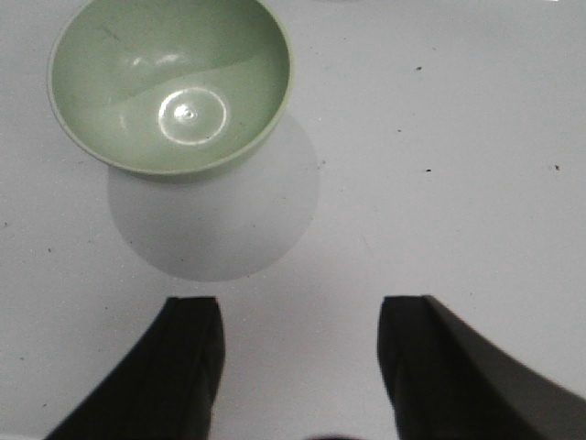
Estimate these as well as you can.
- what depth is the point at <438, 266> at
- 0.283 metres
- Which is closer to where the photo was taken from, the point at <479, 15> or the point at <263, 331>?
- the point at <263, 331>
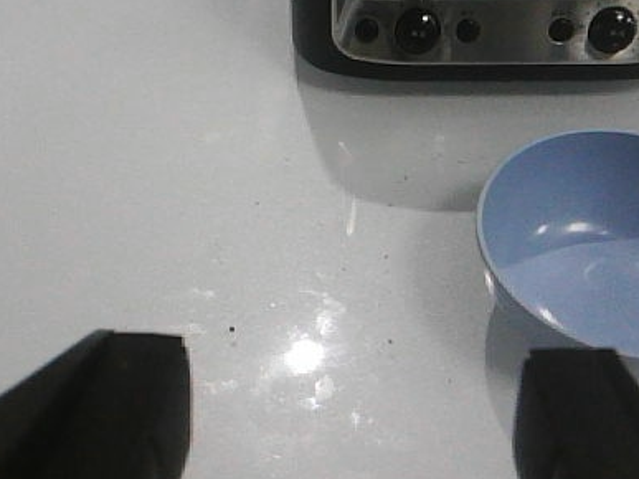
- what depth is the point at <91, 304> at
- 0.418 metres
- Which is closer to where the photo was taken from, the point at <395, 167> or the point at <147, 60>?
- the point at <395, 167>
